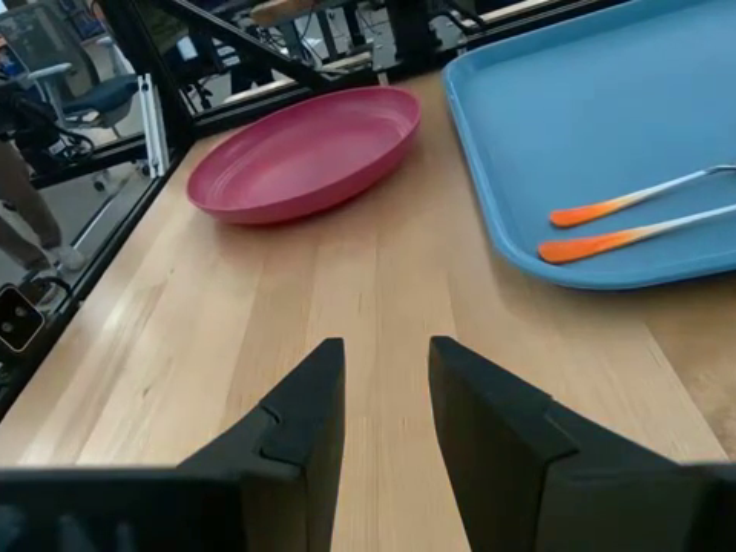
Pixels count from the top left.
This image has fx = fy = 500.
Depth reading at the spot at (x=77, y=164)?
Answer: 77.2cm
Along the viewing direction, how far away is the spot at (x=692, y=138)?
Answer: 36.6cm
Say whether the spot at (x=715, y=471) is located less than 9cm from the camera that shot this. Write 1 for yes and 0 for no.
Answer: 1
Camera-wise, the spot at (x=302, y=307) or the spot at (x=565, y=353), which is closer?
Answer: The spot at (x=565, y=353)
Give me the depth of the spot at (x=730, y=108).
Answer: 38.1cm
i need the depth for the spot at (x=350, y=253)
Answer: 38.2cm
